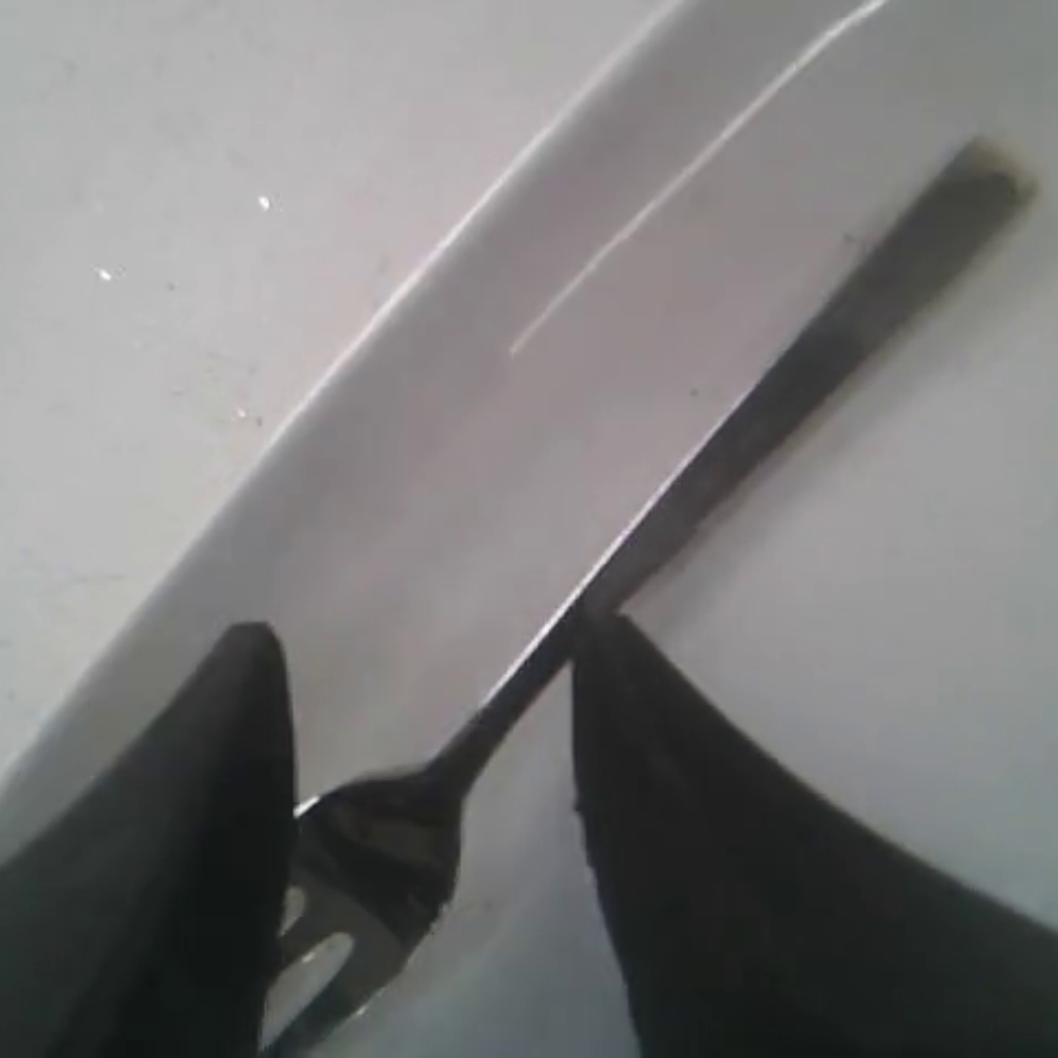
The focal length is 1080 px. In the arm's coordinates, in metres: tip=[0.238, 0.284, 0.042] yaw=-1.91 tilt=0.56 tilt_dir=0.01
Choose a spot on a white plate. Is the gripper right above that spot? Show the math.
White plate: at (937, 706)
Going straight down, the gripper lands at: (451, 744)
Offset right in the image: about 0.065 m
Offset up in the image: about 0.007 m
Image right, in the arm's axes = (cos(yaw), sin(yaw)) = (cos(-1.91), sin(-1.91)) = (-0.333, -0.943)
Image up, in the arm's axes = (-sin(yaw), cos(yaw)) = (0.943, -0.333)
Move = offset right * image right + offset up * image up = 0.065 * (-0.333, -0.943) + 0.007 * (0.943, -0.333) = (-0.015, -0.064) m
Target = tip + move = (0.238, 0.284) + (-0.015, -0.064) = (0.223, 0.220) m
Length of the move = sqrt((-0.015)^2 + (-0.064)^2) = 0.066 m
Lined up (within 0.02 m)? 0.066 >= 0.02, so no
